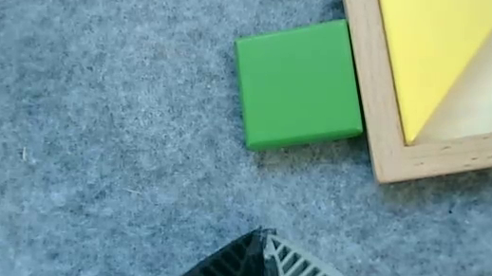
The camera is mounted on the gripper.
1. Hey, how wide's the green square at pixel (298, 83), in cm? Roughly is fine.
3cm
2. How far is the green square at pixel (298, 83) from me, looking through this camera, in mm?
123mm
